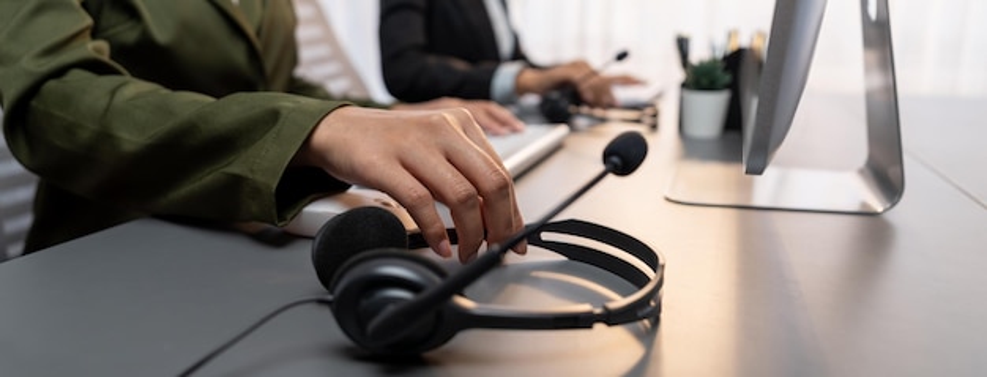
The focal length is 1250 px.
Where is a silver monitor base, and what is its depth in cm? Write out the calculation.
Location: (773, 185)
Edge pixels: (675, 172), (899, 197)
Apparent span = sqrt((899 - 675)^2 + (197 - 172)^2) = 225 px
Actual span ≈ 18.0 cm
Distance from the camera = focal length * actual span / apparent span = 1250 * 18.0 / 225 = 100.0 cm
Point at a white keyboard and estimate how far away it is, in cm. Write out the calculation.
Location: (505, 147)
Edge pixels: (284, 229), (568, 131)
Apparent span = sqrt((568 - 284)^2 + (229 - 131)^2) = 300 px
Actual span ≈ 25.8 cm
Distance from the camera = focal length * actual span / apparent span = 1250 * 25.8 / 300 = 107.5 cm
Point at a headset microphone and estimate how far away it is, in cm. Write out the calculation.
Location: (456, 283)
Edge pixels: (374, 339), (645, 144)
Apparent span = sqrt((645 - 374)^2 + (339 - 144)^2) = 334 px
Actual span ≈ 15.7 cm
Distance from the camera = focal length * actual span / apparent span = 1250 * 15.7 / 334 = 58.8 cm
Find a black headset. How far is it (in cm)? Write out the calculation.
Location: (404, 276)
Edge pixels: (319, 279), (659, 286)
Apparent span = sqrt((659 - 319)^2 + (286 - 279)^2) = 340 px
Actual span ≈ 16.6 cm
Distance from the camera = focal length * actual span / apparent span = 1250 * 16.6 / 340 = 61.0 cm
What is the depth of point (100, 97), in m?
0.867
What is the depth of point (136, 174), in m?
0.866
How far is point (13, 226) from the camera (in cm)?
115.3
